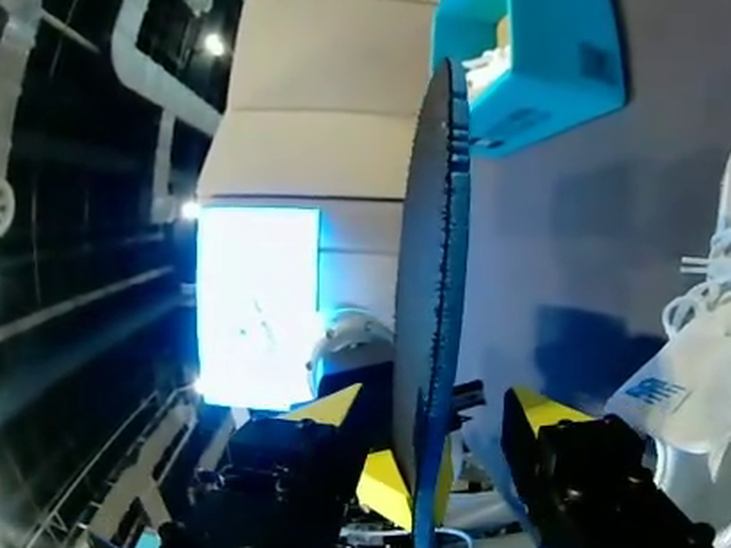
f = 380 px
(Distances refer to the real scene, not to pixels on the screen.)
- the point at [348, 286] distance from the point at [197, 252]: 0.8 m.
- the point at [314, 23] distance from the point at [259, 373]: 2.1 m.
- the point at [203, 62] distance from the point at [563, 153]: 6.1 m.
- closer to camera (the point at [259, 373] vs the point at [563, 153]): The point at [563, 153].
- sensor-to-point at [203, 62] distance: 4.8 m.
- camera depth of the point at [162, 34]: 4.2 m.
